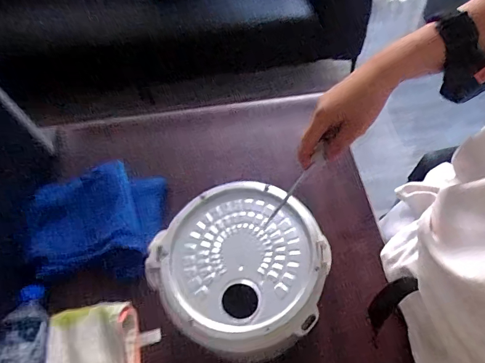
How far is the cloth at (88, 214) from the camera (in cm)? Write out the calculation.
Opposite edges: (27, 220), (164, 220)
Real size ≈ 23.7 cm
Apparent size = 164 − 27 = 137 px
Focal length ≈ 380 px
Distance = focal length × real size / apparent size = 380 × 23.7 / 137 = 65.7 cm
